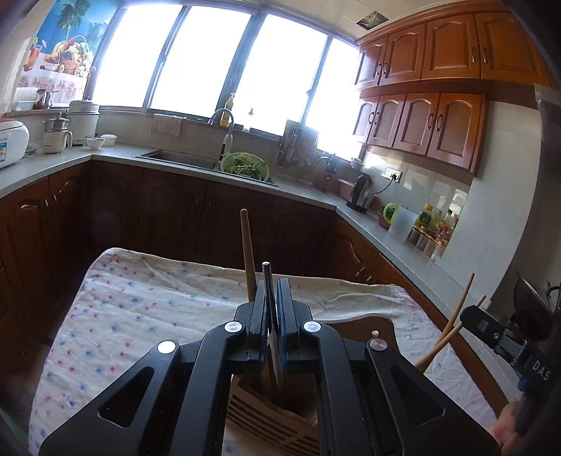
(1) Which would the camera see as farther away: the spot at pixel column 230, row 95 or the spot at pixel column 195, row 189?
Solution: The spot at pixel column 230, row 95 sits farther back.
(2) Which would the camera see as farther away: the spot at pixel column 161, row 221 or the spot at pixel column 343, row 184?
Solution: The spot at pixel column 343, row 184 sits farther back.
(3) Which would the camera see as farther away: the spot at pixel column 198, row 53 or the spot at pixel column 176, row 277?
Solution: The spot at pixel column 198, row 53 sits farther back.
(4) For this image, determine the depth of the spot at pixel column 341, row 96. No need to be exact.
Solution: Roughly 1.6 m.
